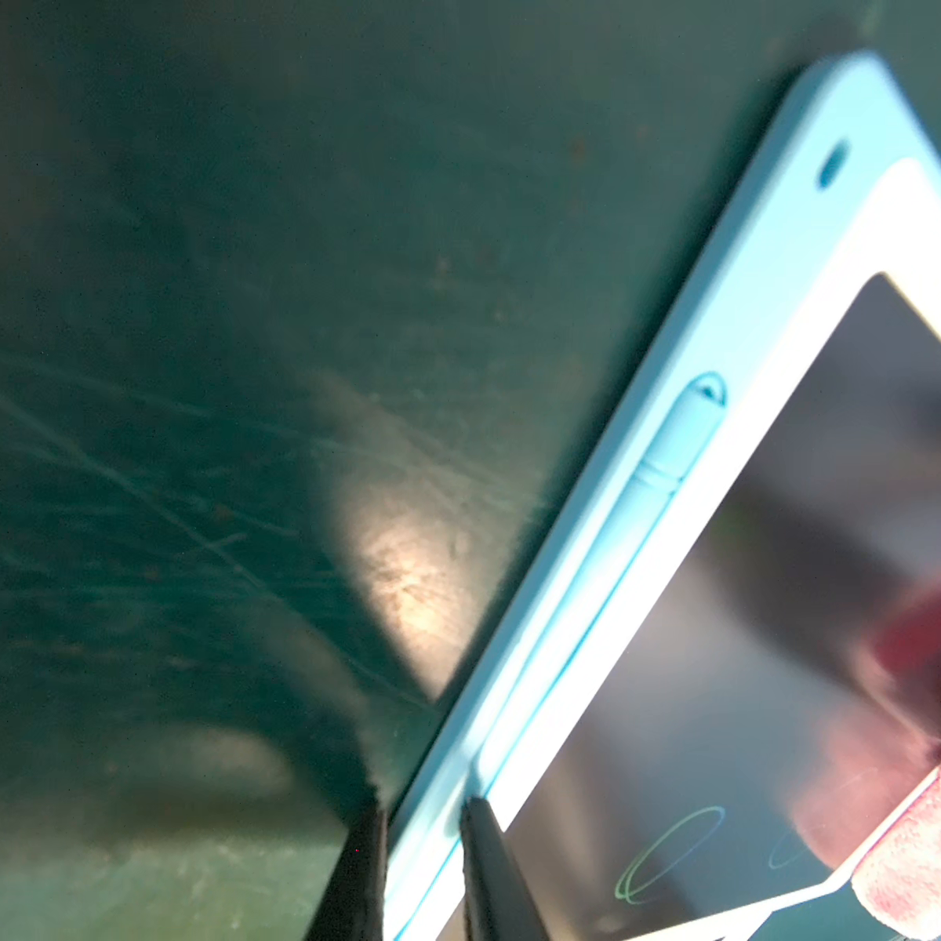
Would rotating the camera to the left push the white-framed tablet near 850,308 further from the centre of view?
yes

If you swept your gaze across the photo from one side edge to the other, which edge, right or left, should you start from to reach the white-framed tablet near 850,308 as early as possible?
right

